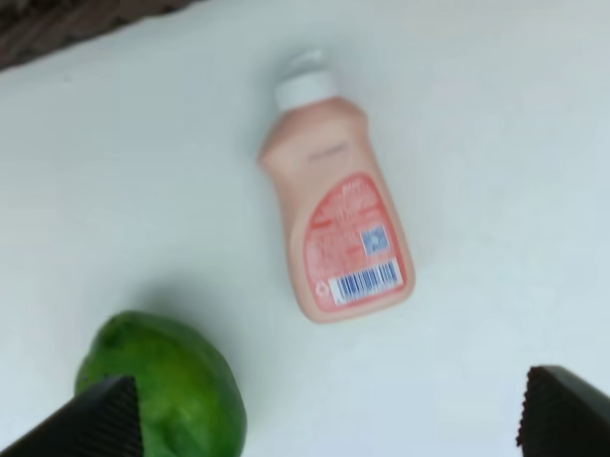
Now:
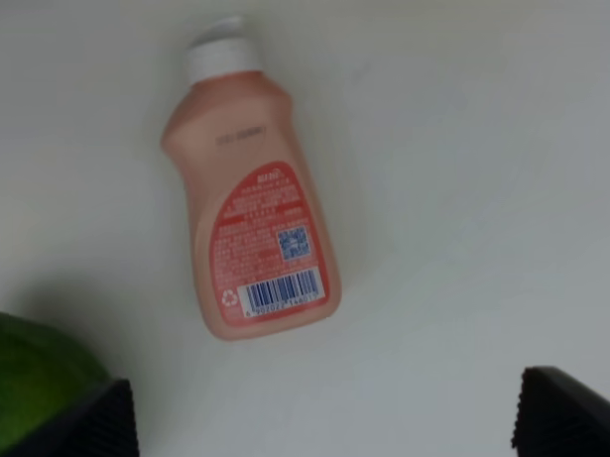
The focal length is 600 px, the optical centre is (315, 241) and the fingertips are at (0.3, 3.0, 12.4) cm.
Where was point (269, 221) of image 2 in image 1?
[353, 223]
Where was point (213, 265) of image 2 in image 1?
[307, 262]
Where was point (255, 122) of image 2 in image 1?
[338, 140]
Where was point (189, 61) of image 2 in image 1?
[279, 93]
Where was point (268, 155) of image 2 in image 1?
[350, 167]
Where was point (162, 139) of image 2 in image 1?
[258, 158]
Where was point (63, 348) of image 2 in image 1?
[189, 336]
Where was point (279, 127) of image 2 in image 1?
[358, 142]
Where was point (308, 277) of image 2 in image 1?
[388, 267]
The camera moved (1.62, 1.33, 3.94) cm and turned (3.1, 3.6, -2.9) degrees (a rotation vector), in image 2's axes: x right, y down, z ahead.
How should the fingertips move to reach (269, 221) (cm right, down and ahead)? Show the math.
Same point in image 1: (353, 223)
Lens distortion: small
Without the rotation = (353, 223) rotated by (-3.1, -3.6, 2.9) degrees = (315, 256)
Disparity in x = 315 - 269 = 46 px
Pixels from centre = 315 - 315 = 0 px
Depth = (focal length * move right - pixels from centre * move ahead) / disparity = (600 * 1.62 - 0 * 3.94) / 46 = (972 - 0) / 46 = 972 / 46 = 21.1 cm
Right of the camera = (x - centre x) * depth / focal length = (269 - 315) * 21.1 / 600 = -1.6 cm
Down from the camera = (y - centre y) * depth / focal length = (221 - 241) * 21.1 / 600 = -0.7 cm
Offset = (right, down, depth) - fingertips = (-1.6, -0.7, 21.1) - (0.3, 3.0, 12.4) = (-1.9, -3.7, 8.7) cm
Between the fingers? no
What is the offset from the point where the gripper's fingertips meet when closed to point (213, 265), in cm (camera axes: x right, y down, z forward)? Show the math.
Same point in image 1: (307, 262)
Lens distortion: small
Without the rotation = (307, 262) rotated by (-3.1, -3.6, 2.9) degrees = (267, 293)
Disparity in x = 267 - 213 = 54 px
Pixels from centre = 267 - 315 = -48 px
Depth = (focal length * move right - pixels from centre * move ahead) / disparity = (600 * 1.62 - (-48) * 3.94) / 54 = (972 - (-189.12)) / 54 = 1161.12 / 54 = 21.5 cm
Right of the camera = (x - centre x) * depth / focal length = (213 - 315) * 21.5 / 600 = -3.7 cm
Down from the camera = (y - centre y) * depth / focal length = (265 - 241) * 21.5 / 600 = 0.9 cm
Offset = (right, down, depth) - fingertips = (-3.7, 0.9, 21.5) - (0.3, 3.0, 12.4) = (-4.0, -2.1, 9.1) cm
Between the fingers? no
